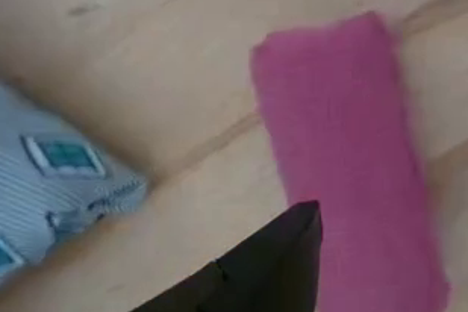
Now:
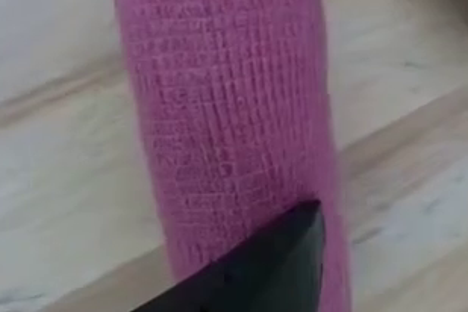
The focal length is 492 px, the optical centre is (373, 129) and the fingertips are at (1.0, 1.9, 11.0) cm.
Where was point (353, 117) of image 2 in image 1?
[463, 121]
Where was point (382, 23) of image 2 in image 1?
out of view
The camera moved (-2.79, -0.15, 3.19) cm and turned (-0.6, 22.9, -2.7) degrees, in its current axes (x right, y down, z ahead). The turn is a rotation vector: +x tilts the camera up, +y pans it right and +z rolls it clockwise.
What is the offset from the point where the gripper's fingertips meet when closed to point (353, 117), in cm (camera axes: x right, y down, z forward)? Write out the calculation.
In image 1: (463, 121)
Lens distortion: small
Corrected for the turn = (463, 121) rotated by (0.6, -22.9, 2.7) degrees = (264, 115)
Parallax in x = 264 - 353 = -89 px
Pixels from centre = 264 - 373 = -109 px
Depth = (focal length * move right - pixels from centre * move ahead) / parallax = (492 * (-2.79) - (-109) * 3.19) / (-89) = (-1372.68 - (-347.71)) / (-89) = -1024.97 / (-89) = 11.5 cm
Right of the camera = (x - centre x) * depth / focal length = (353 - 373) * 11.5 / 492 = -0.5 cm
Down from the camera = (y - centre y) * depth / focal length = (117 - 129) * 11.5 / 492 = -0.3 cm
Offset = (right, down, depth) - fingertips = (-0.5, -0.3, 11.5) - (1.0, 1.9, 11.0) = (-1.5, -2.2, 0.5) cm
Between the fingers? no
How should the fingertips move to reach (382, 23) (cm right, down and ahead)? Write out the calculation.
In image 1: out of view, so can't triangulate
Estimated depth ≈ 11.7 cm
Right of the camera = (x - centre x) * depth / focal length = (382 - 373) * 11.7 / 492 = 0.2 cm
Down from the camera = (y - centre y) * depth / focal length = (23 - 129) * 11.7 / 492 = -2.5 cm
Offset = (right, down, depth) - fingertips = (0.2, -2.5, 11.7) - (1.0, 1.9, 11.0) = (-0.8, -4.4, 0.7) cm
Between the fingers? no
